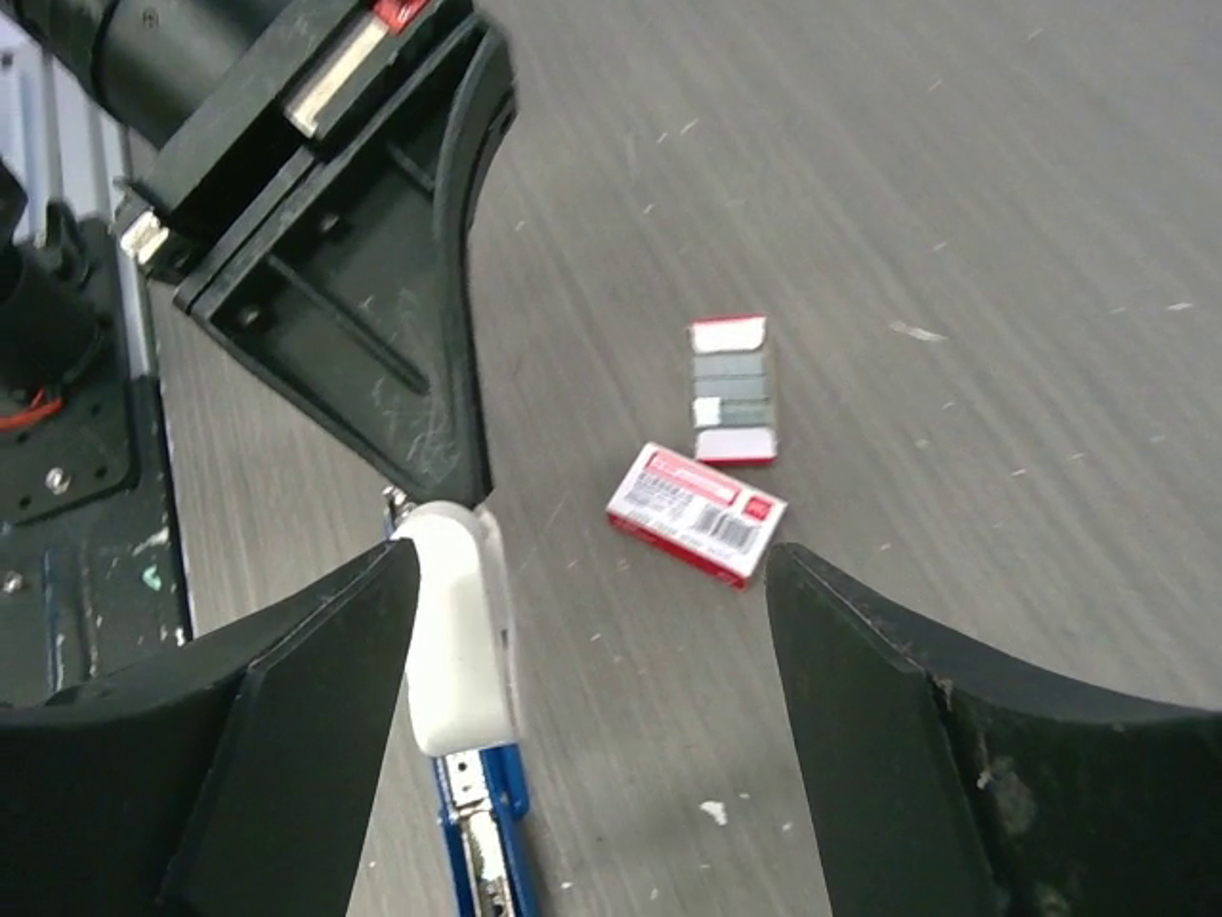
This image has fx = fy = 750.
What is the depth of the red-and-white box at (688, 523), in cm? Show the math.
True size ≈ 4.2 cm
Edges: (673, 554), (715, 470)
Size in the image = sqrt((715 - 673)^2 + (554 - 470)^2) = 94 px
Distance from the camera = focal length * true size / size in the image = 750 * 4.2 / 94 = 33.5 cm
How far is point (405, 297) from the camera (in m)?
0.188
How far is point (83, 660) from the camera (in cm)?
34.2
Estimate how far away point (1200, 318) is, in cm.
35.3
